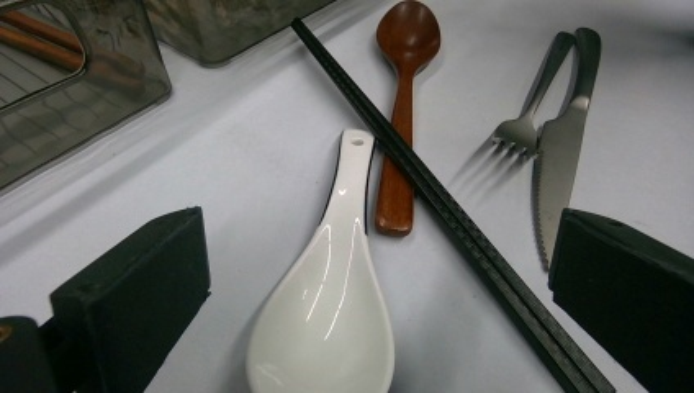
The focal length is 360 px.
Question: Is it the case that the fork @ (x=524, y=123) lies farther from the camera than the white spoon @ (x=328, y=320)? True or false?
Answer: True.

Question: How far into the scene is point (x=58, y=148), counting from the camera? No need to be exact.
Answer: About 0.15 m.

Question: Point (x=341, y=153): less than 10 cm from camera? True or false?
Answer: False.

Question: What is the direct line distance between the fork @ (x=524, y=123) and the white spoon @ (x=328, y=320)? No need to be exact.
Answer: About 0.16 m.

